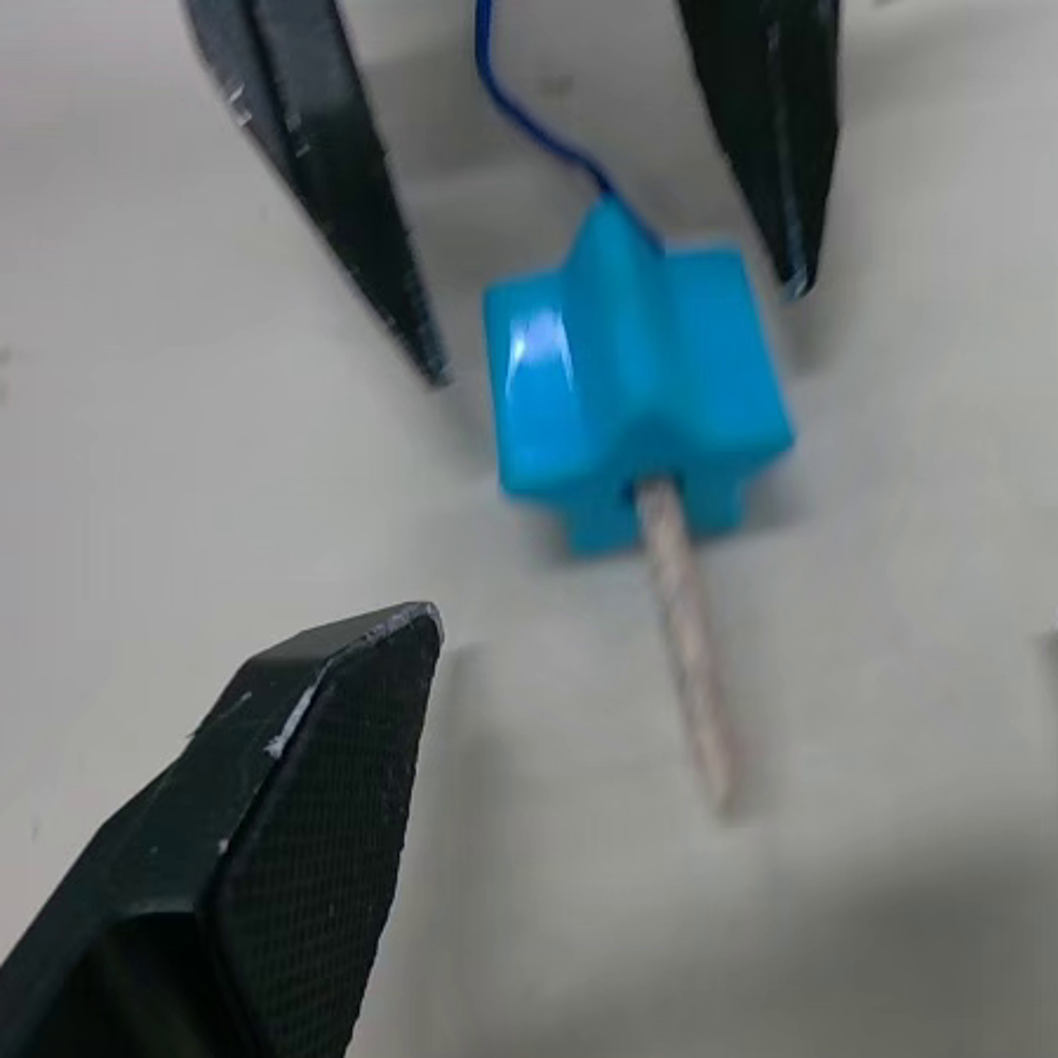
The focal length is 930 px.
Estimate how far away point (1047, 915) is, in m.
0.098
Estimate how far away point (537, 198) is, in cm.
13.9
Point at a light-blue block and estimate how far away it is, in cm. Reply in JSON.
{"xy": [631, 370], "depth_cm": 10.2}
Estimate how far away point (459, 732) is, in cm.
11.0
